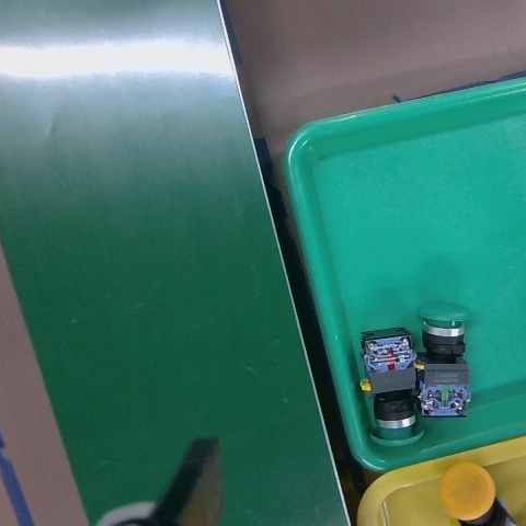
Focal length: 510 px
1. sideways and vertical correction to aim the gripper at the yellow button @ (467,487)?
3.1 inches right and 4.5 inches down should do it.
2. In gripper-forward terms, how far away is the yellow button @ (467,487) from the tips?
Looks like 6.9 inches.
